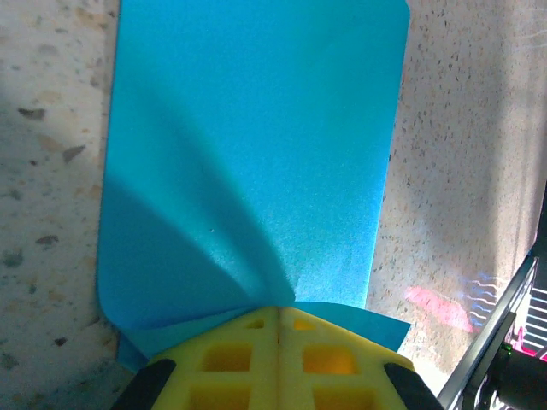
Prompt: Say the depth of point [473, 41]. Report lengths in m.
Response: Roughly 0.180m

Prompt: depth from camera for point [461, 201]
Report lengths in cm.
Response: Roughly 21.3cm

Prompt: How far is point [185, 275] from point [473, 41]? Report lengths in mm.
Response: Roughly 197mm

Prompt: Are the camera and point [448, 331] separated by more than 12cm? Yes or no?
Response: Yes

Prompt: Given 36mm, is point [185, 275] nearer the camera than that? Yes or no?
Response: No

